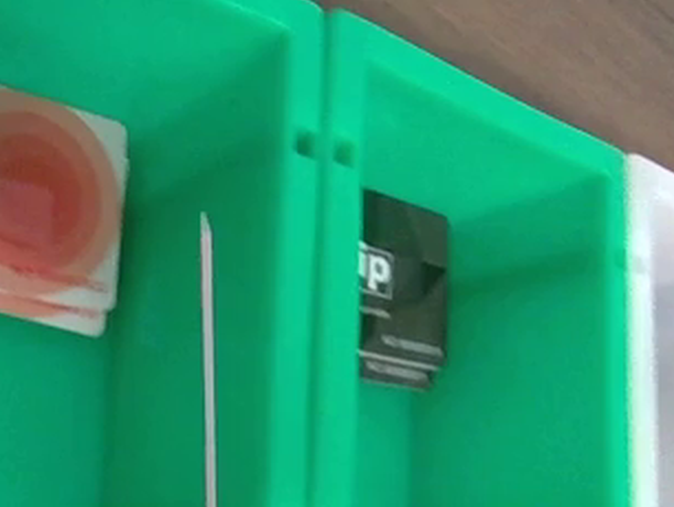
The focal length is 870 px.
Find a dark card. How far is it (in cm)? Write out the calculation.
Location: (401, 287)
Edges: (403, 203), (403, 386)
Size in pixels = 386 - 203 = 183 px
Physical size ≈ 6.1 cm
Depth = focal length * physical size / size in pixels = 870 * 6.1 / 183 = 29.0 cm
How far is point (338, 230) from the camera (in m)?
0.191
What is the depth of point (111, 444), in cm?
23.8
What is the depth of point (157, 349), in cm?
22.3
